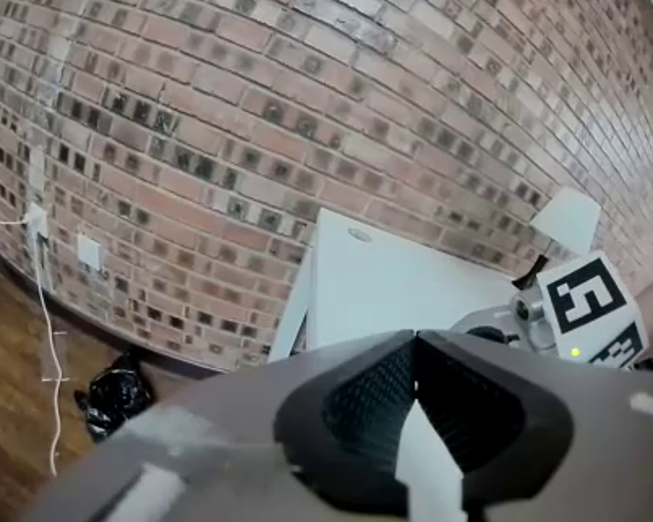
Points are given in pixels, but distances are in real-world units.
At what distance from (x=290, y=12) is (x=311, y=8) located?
1.85 inches

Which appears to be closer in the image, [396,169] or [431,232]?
[396,169]

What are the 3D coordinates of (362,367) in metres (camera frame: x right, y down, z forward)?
(0.011, 0.037, 0.085)

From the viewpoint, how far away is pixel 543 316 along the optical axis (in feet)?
0.500

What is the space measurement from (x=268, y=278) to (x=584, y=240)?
0.928 m

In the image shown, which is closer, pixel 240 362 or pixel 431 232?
pixel 431 232

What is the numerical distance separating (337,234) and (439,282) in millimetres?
235

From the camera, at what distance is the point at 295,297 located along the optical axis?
2.275ft

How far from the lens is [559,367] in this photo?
5.5 cm

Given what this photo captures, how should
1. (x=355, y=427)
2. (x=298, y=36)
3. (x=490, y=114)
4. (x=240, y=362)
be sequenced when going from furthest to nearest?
(x=240, y=362)
(x=490, y=114)
(x=298, y=36)
(x=355, y=427)

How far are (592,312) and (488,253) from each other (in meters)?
0.688

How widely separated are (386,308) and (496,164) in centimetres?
55.5

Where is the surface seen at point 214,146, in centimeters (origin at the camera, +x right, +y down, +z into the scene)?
(-27.0, -24.6, 53.6)

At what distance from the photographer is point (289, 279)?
710 millimetres

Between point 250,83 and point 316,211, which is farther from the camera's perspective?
point 316,211

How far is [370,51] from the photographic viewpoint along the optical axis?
1.377ft

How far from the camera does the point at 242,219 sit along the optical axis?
623mm

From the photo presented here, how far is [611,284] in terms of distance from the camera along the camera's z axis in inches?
3.88

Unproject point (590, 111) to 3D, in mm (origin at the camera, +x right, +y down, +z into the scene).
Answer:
(892, -498, 415)

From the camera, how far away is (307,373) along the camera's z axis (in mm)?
84

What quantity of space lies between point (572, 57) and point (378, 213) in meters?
0.843

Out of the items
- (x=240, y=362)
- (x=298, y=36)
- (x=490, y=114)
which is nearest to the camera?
(x=298, y=36)

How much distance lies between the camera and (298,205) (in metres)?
0.605
